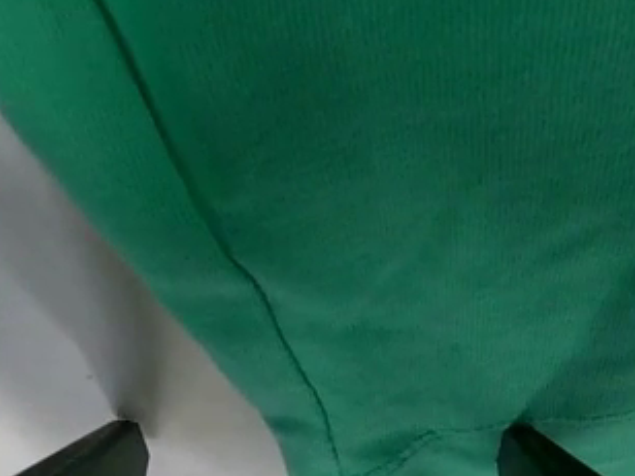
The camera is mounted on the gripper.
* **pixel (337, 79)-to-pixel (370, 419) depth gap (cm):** 4.7
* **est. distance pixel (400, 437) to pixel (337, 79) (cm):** 7.2
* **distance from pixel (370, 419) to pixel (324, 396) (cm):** 1.0
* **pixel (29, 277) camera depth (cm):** 10.8
